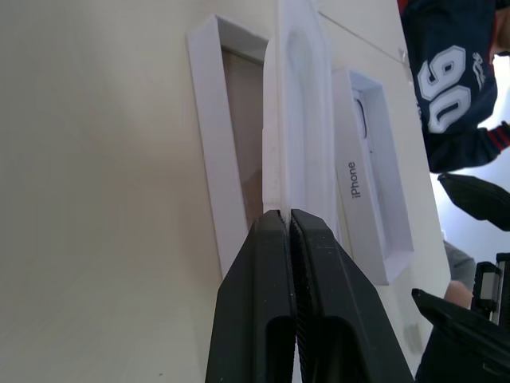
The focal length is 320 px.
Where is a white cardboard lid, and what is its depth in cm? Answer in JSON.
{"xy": [351, 182], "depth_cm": 27.6}
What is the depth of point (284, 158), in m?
0.10
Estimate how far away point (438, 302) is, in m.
0.17
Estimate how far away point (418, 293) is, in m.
0.17
